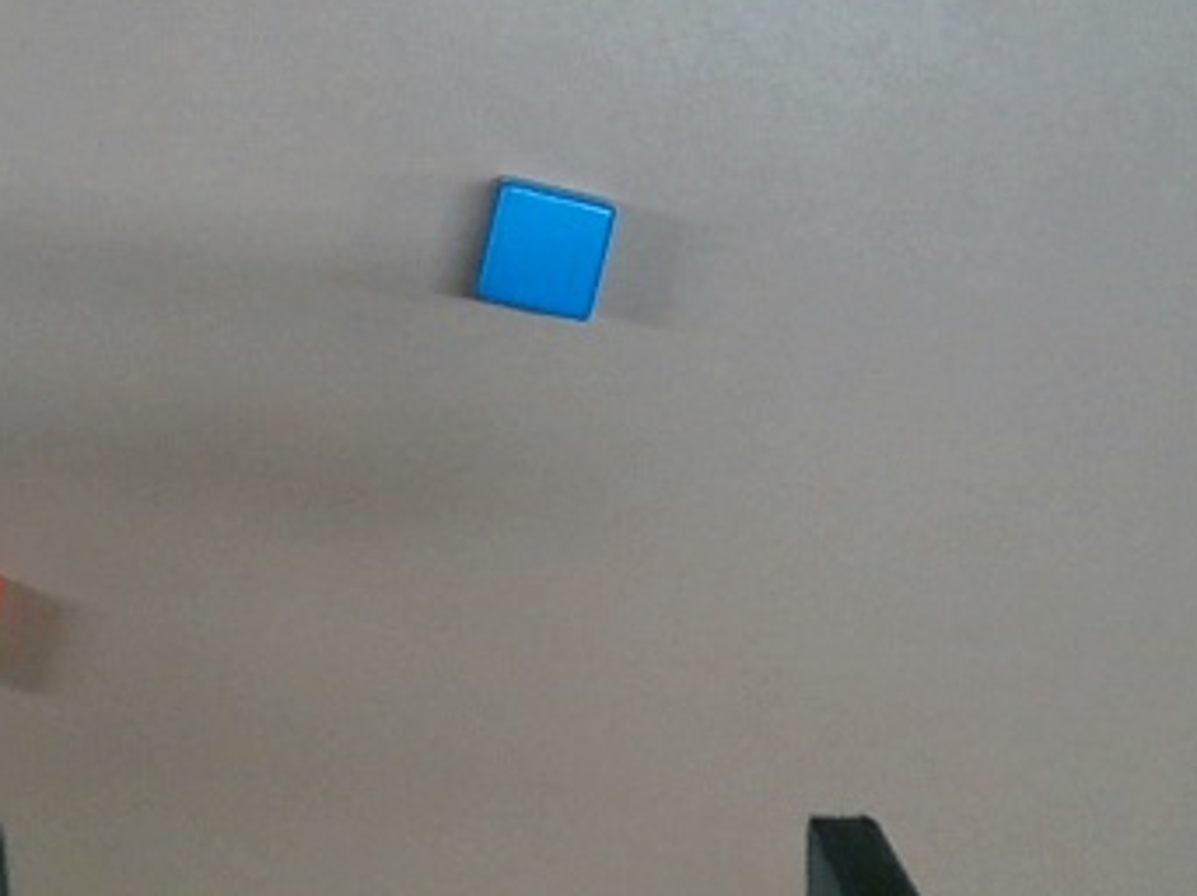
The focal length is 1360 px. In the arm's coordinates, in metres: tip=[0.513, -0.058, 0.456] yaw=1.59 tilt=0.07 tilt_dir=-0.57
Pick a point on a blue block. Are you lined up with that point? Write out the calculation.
Blue block: pixel (547, 246)
Going straight down, the gripper lands at: (506, 300)
Offset right in the picture: about 0.019 m
Offset up in the picture: about 0.029 m
Picture right, in the arm's axes = (cos(yaw), sin(yaw)) = (cos(1.59), sin(1.59)) = (-0.019, 1.000)
Picture up, in the arm's axes = (-sin(yaw), cos(yaw)) = (-1.000, -0.019)
Move = offset right * picture right + offset up * picture up = 0.019 * (-0.019, 1.000) + 0.029 * (-1.000, -0.019) = (-0.029, 0.018) m
Goal = tip + move = (0.513, -0.058) + (-0.029, 0.018) = (0.484, -0.040) m
Length of the move = sqrt((-0.029)^2 + 0.018^2) = 0.034 m
Lined up (within 0.02 m)? 0.034 >= 0.02, so no
